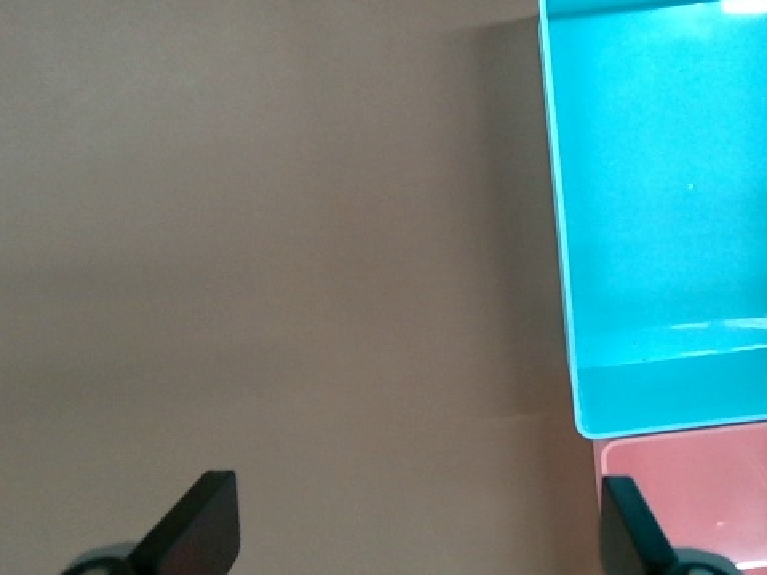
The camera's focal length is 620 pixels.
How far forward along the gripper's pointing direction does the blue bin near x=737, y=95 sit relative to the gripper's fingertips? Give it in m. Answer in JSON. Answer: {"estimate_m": 0.345}
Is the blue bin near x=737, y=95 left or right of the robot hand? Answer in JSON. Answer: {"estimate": "right"}
